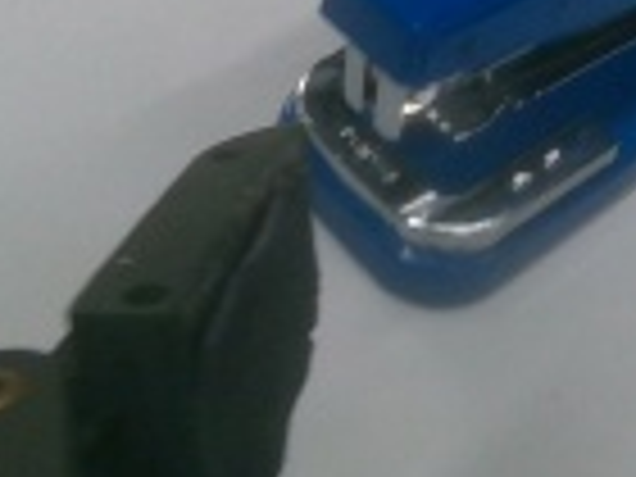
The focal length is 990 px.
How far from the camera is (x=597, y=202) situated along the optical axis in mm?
194

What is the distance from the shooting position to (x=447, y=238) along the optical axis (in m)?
0.177

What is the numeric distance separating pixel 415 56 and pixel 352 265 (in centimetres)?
5.1

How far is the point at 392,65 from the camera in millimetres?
156

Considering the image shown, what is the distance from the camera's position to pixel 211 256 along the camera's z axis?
0.078 metres

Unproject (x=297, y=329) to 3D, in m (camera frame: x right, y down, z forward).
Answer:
(-0.001, 0.008, 0.092)

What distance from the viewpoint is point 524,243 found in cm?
18.4

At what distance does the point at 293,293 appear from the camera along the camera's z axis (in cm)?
9.1

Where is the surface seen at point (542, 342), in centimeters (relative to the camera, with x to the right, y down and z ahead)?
(4.2, 1.9, 18.0)

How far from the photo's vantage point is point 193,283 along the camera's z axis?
74mm

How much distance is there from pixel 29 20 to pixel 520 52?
0.384 feet

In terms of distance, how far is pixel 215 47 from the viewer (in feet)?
0.738

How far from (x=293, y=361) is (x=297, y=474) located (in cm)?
8.0

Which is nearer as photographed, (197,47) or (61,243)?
(61,243)

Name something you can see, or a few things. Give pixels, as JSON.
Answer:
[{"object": "stapler", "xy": [556, 43]}]

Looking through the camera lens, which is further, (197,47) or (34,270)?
(197,47)

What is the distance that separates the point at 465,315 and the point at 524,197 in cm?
2.4
